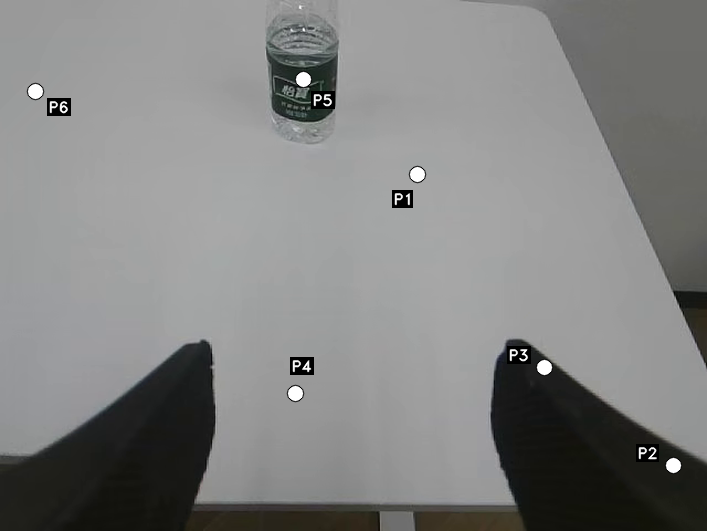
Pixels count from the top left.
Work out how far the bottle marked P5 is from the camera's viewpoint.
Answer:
44.5 centimeters
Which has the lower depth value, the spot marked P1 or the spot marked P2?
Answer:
The spot marked P2
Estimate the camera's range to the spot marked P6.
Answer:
50.3 centimeters
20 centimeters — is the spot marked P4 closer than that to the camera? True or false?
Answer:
False
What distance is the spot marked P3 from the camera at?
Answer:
10.2 centimeters
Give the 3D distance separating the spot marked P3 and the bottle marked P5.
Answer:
38.6 centimeters
